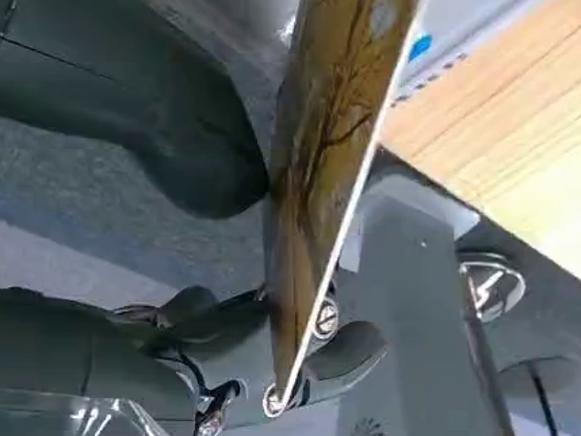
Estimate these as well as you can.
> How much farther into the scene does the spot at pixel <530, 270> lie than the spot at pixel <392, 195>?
Approximately 0.3m.
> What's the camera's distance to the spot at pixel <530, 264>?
Approximately 1.5m.
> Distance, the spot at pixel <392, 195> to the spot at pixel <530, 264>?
Approximately 0.5m.
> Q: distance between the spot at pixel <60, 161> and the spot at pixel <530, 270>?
Approximately 1.2m.
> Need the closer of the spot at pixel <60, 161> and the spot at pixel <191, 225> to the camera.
The spot at pixel <60, 161>.
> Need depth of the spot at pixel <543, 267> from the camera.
Approximately 1.5m.
